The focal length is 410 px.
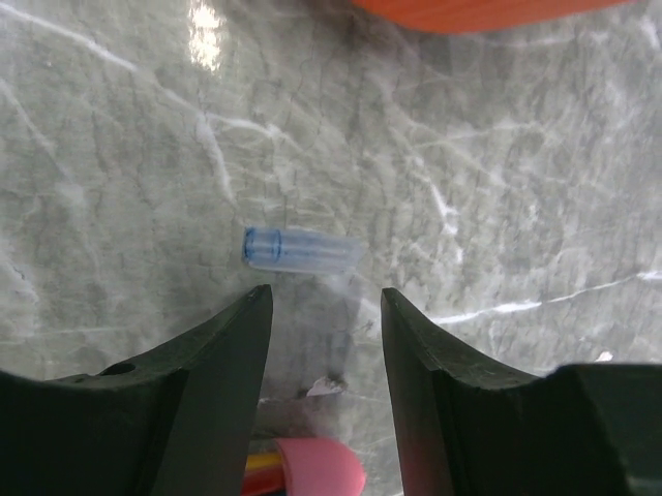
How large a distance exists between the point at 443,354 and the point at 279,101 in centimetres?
9.7

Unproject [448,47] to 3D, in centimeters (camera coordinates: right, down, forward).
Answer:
(4.1, -7.5, 15.2)

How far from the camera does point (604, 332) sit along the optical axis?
0.25 meters

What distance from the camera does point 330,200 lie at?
154 mm

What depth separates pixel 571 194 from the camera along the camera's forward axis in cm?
20.2

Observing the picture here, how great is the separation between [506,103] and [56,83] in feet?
0.53

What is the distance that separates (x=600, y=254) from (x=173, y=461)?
238mm

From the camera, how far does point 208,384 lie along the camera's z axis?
8.3 centimetres

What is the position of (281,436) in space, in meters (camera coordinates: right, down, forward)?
(-0.025, 0.085, 0.181)

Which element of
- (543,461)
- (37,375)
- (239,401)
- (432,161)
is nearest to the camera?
(543,461)

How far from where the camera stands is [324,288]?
0.543 feet

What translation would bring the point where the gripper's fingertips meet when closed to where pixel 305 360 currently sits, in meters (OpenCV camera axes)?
(-0.009, 0.030, 0.024)

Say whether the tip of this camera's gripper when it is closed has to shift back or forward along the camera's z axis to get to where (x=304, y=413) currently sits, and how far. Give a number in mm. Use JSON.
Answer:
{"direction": "forward", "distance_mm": 33}

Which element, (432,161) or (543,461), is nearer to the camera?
(543,461)

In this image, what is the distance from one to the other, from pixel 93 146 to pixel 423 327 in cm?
10.8

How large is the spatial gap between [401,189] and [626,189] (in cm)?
14.0

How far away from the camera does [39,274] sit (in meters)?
0.12

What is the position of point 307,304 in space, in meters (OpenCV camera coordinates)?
(-0.013, 0.024, 0.165)

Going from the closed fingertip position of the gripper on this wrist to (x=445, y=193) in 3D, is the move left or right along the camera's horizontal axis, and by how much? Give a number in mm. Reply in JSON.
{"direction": "right", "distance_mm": 51}

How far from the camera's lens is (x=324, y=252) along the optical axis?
0.16 metres

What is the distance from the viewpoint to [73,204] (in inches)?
4.82

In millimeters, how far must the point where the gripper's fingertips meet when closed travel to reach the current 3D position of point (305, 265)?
16

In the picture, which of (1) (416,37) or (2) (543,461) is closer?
(2) (543,461)

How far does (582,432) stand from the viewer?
0.03 meters

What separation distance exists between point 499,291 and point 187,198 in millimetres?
153

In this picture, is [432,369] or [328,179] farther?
[328,179]

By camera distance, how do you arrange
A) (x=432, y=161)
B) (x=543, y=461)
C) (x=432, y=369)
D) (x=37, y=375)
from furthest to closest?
(x=432, y=161) > (x=37, y=375) > (x=432, y=369) > (x=543, y=461)
